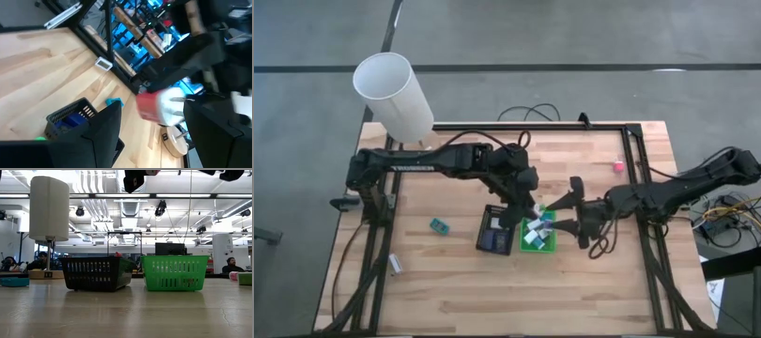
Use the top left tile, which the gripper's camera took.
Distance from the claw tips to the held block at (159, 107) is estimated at 15 millimetres.
